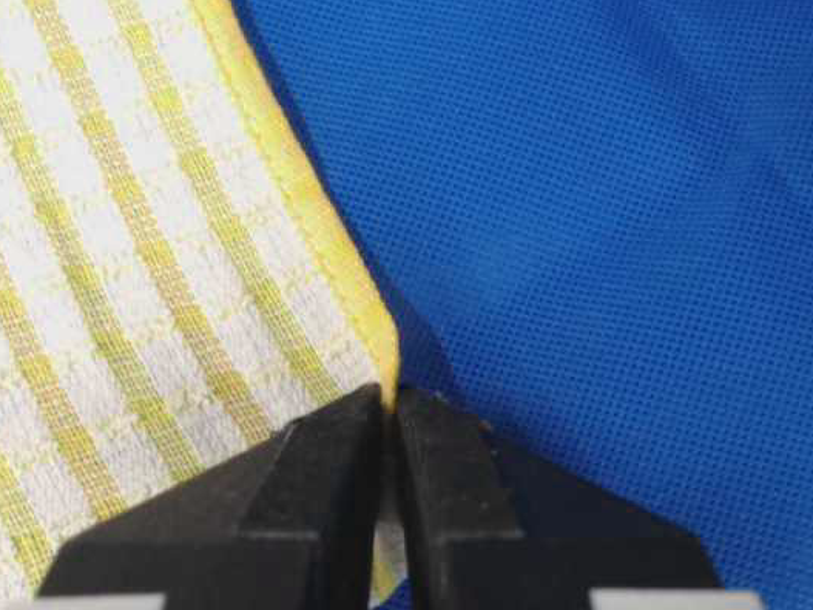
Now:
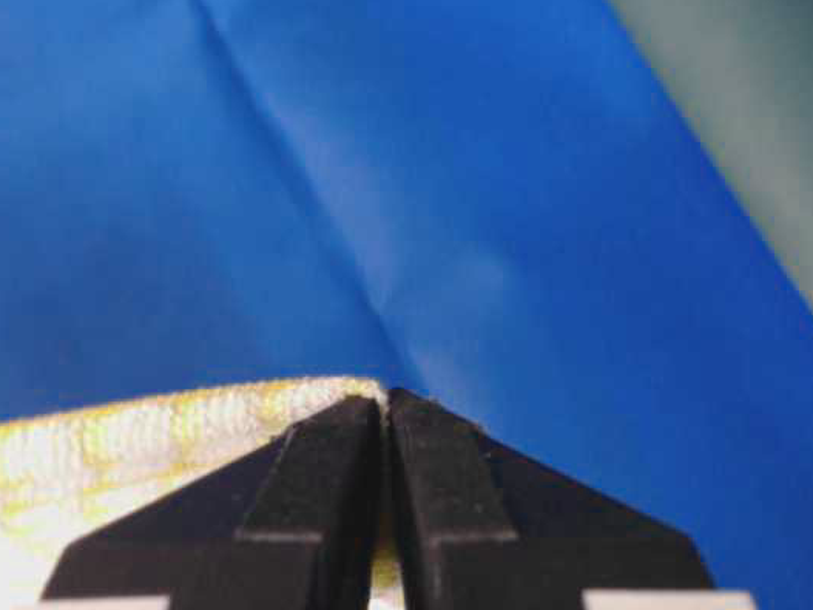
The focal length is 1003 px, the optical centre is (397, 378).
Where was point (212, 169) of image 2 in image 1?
out of view
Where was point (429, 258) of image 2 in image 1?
out of view
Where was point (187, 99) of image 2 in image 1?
out of view
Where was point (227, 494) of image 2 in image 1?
on the gripper
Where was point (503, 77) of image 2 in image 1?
out of view
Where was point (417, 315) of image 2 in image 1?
out of view
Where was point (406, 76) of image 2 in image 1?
out of view
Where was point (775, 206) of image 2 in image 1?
out of view
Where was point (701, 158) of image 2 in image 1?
out of view
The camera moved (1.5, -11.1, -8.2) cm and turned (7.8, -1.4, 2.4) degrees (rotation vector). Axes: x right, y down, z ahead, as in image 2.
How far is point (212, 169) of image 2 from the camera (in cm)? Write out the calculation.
Same point in image 1: out of view, so can't triangulate
Depth by eye ≈ 32.3 cm
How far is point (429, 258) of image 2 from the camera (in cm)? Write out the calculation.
Same point in image 1: out of view, so can't triangulate
Depth by eye ≈ 31.3 cm
